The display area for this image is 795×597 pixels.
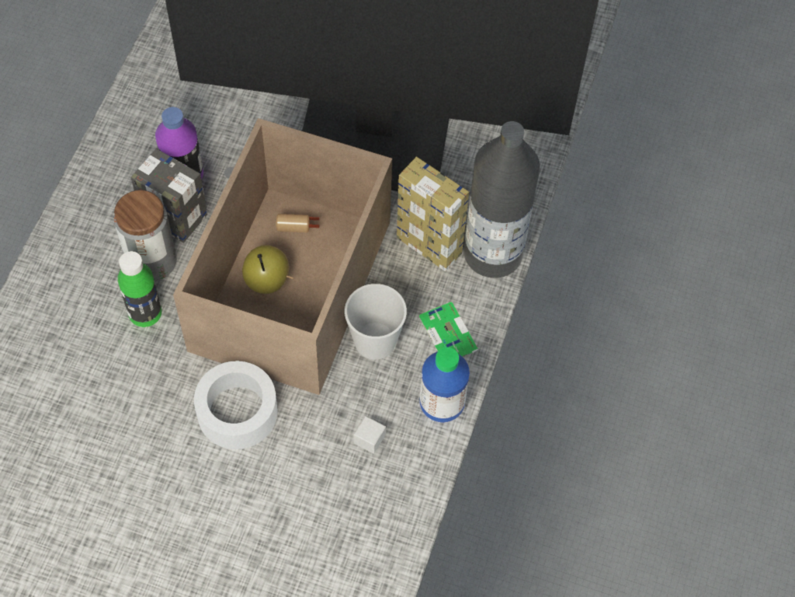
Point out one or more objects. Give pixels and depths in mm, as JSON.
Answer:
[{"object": "cube", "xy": [369, 434], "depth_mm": 1945}, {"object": "card", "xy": [448, 329], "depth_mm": 2058}]

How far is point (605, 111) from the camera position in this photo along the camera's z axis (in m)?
3.270

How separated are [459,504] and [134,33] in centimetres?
136.3

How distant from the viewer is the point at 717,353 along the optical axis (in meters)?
2.985

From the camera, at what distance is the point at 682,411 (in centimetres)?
292.1

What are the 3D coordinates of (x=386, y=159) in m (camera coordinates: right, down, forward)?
(-0.016, -0.192, 1.992)

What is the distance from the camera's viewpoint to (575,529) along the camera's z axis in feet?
9.178

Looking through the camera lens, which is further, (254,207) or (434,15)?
(254,207)

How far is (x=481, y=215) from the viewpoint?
6.459 feet

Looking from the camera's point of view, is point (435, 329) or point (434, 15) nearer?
point (434, 15)

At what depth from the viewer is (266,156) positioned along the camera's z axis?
2.084 m

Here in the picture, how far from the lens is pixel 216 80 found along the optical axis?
6.982 feet

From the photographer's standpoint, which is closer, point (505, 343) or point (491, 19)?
point (491, 19)

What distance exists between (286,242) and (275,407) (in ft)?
0.912

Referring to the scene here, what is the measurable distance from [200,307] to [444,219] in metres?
0.360

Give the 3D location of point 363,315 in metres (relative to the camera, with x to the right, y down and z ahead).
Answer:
(-0.048, 0.024, 2.034)

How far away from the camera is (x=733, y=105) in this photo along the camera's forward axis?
3285 mm

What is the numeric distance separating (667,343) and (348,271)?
1237 millimetres
